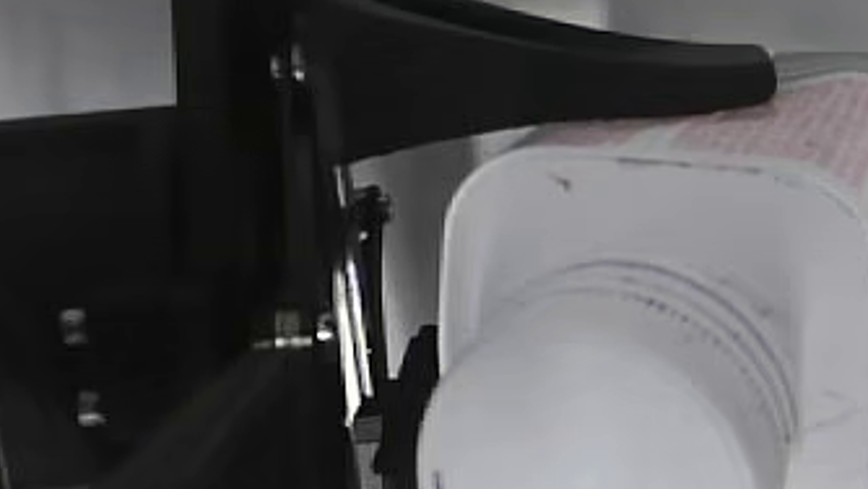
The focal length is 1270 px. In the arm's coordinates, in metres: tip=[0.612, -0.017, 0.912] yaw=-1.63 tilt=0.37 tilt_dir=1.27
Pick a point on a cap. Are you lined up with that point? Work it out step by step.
Cap: at (596, 482)
Going straight down, the gripper lands at: (630, 396)
Gap right in the picture: about -0.003 m
Gap up in the picture: about -0.010 m
Picture right, in the arm's axes = (cos(yaw), sin(yaw)) = (cos(-1.63), sin(-1.63)) = (-0.059, -0.998)
Picture up, in the arm's axes = (-sin(yaw), cos(yaw)) = (0.998, -0.059)
Move = gap right * picture right + gap up * picture up = -0.003 * (-0.059, -0.998) + (-0.010) * (0.998, -0.059) = (-0.010, 0.004) m
Target = tip + move = (0.612, -0.017) + (-0.010, 0.004) = (0.602, -0.013) m
Length of the move = sqrt((-0.010)^2 + 0.004^2) = 0.011 m
Lined up (within 0.02 m)? 0.011 < 0.02, so yes
